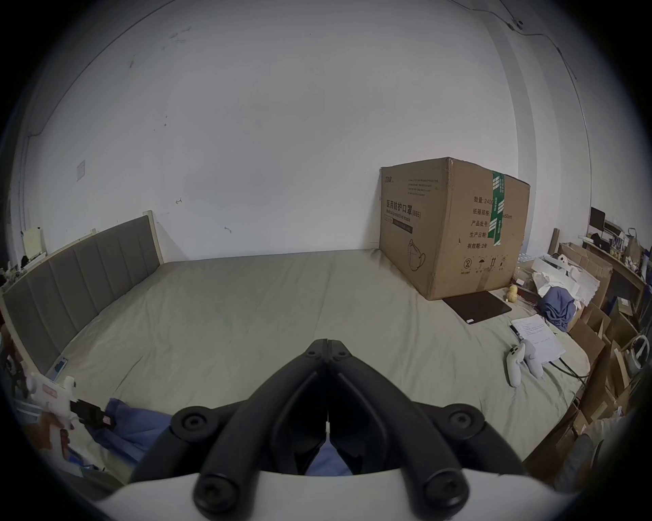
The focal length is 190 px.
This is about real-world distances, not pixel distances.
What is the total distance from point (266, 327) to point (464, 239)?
27.57 inches

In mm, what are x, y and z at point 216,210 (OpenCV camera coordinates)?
(-655, -302, 1022)

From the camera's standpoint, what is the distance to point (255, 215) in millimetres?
1063

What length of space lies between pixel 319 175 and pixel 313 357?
3.496ft

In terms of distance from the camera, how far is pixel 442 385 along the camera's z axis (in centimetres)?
31.7

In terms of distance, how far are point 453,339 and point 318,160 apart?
103.0cm

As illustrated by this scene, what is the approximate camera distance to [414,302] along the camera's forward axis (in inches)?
24.54

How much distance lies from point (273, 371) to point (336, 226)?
35.41 inches

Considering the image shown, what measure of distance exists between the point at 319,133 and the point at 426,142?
0.674 metres

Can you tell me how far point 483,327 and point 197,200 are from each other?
1.505 metres

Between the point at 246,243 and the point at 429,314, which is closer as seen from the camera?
the point at 429,314

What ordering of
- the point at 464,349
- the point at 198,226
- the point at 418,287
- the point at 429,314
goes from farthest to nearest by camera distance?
1. the point at 198,226
2. the point at 418,287
3. the point at 429,314
4. the point at 464,349

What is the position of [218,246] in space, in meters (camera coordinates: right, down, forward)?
(-0.680, -0.095, 1.102)

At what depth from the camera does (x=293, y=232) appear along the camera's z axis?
44.34 inches

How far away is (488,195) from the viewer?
494mm

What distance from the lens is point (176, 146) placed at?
825 millimetres

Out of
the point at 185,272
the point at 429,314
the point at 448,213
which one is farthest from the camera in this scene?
the point at 185,272

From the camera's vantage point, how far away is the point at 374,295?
0.686 meters

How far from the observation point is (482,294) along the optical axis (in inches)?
24.90

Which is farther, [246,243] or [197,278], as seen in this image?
[246,243]

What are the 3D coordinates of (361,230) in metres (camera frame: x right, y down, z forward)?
(0.221, -0.187, 1.161)

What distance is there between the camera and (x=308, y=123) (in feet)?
2.928

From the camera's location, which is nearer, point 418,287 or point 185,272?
point 418,287
